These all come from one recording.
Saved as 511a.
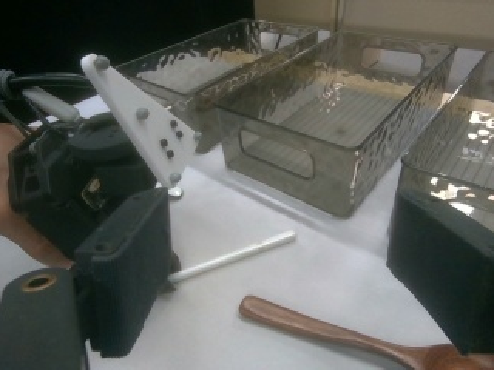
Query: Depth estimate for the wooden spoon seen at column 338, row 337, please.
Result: 209 millimeters.
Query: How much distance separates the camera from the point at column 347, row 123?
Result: 417 millimeters.
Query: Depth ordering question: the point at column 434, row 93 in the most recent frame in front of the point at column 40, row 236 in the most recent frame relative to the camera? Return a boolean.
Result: False
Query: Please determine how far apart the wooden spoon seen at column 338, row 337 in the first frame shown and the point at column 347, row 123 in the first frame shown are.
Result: 277 millimeters.
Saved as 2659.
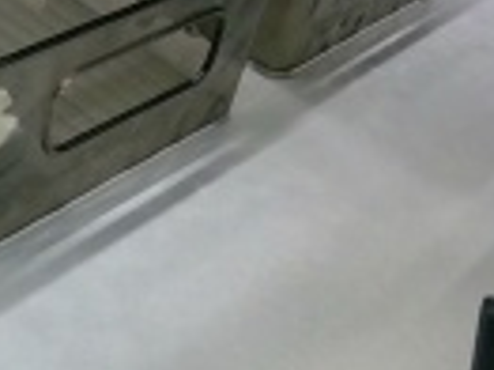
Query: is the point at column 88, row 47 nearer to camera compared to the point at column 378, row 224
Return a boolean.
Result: True
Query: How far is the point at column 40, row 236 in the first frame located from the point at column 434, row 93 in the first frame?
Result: 401 millimeters.
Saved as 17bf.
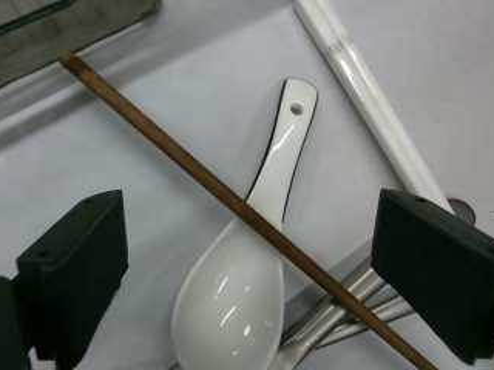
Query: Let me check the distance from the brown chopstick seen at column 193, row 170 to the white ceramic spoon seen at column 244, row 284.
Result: 53 millimeters.
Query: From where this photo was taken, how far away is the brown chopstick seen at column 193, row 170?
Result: 136 millimeters.
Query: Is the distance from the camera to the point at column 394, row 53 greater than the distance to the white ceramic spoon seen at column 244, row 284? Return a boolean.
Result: True
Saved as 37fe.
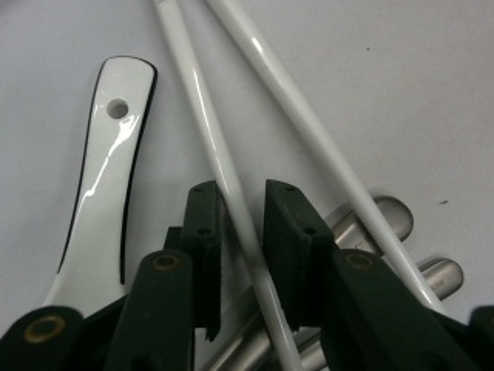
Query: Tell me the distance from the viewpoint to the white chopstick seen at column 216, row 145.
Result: 111 millimeters.
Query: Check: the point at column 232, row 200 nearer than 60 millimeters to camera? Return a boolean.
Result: False
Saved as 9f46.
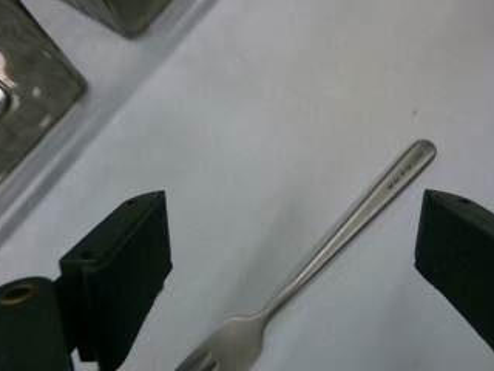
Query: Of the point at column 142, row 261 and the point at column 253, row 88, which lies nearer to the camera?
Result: The point at column 142, row 261.
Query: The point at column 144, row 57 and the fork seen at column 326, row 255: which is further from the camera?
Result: The point at column 144, row 57.
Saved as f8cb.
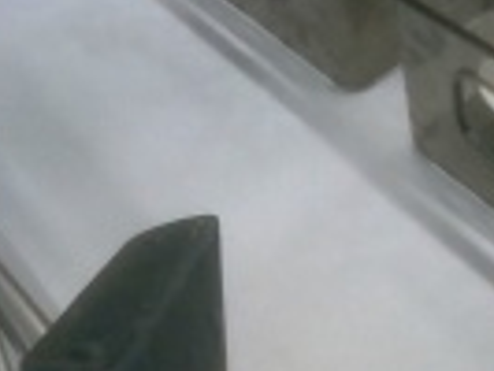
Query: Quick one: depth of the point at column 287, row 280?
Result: 286 millimeters.
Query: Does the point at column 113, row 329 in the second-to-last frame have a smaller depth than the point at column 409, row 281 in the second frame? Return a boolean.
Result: True
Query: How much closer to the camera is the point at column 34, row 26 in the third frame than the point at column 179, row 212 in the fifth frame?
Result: 64 millimeters.
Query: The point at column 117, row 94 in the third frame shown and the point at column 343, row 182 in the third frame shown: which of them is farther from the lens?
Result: The point at column 343, row 182 in the third frame shown.
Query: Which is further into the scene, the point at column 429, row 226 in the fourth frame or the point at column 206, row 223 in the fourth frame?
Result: The point at column 429, row 226 in the fourth frame.
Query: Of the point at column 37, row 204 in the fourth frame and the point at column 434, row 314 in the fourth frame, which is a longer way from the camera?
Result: The point at column 37, row 204 in the fourth frame.
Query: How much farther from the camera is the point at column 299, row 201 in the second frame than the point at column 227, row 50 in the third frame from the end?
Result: 217 millimeters.
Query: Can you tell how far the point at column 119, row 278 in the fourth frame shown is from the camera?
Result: 93 millimeters.
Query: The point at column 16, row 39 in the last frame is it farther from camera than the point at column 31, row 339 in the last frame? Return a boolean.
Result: True
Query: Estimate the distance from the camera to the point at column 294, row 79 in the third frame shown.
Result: 159 millimeters.
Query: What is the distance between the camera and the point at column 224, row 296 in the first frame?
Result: 252 millimeters.
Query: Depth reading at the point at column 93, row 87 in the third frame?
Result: 134 millimeters.
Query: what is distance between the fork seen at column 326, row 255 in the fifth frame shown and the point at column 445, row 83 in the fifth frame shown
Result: 124 millimeters.
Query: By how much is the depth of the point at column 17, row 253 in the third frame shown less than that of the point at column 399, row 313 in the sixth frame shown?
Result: 136 millimeters.
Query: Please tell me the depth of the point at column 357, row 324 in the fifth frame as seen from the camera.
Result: 157 millimeters.
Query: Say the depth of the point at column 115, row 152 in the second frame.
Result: 295 millimeters.
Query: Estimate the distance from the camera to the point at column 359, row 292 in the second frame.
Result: 301 millimeters.
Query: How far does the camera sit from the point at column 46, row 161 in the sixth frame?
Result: 357 millimeters.
